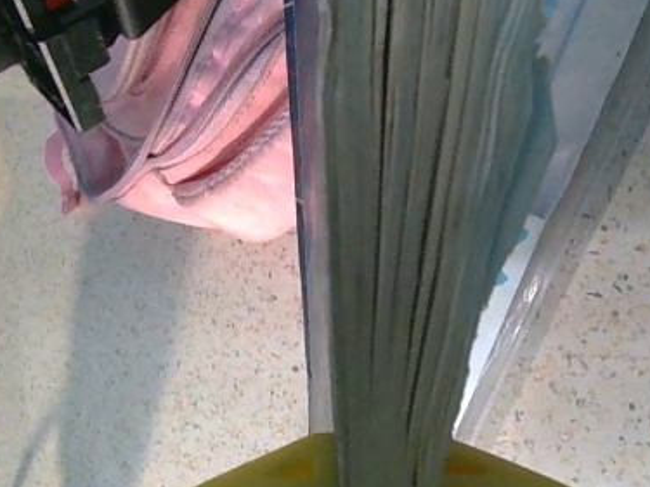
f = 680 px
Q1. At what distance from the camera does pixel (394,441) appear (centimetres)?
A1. 6.4 cm

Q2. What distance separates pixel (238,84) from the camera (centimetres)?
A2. 23.7 cm

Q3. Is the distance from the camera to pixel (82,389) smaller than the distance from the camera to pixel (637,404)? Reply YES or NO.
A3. NO

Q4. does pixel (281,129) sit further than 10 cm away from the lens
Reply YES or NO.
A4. YES

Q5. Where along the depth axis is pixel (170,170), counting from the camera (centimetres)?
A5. 29.4 cm

